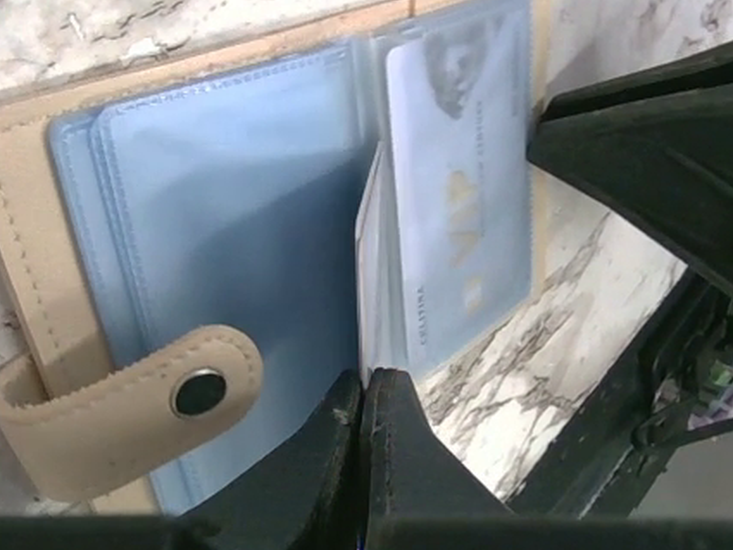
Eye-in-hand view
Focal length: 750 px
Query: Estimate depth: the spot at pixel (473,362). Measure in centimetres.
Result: 24.4 cm, roughly.
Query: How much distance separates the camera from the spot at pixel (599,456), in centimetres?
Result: Around 35.3 cm.
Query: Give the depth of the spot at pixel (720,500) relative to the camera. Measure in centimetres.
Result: It's 57.1 cm away.
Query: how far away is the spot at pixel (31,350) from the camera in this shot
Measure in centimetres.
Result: 13.3 cm from the camera.
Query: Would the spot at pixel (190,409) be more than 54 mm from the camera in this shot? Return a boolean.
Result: True
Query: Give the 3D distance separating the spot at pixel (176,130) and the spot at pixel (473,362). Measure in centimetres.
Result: I get 13.8 cm.
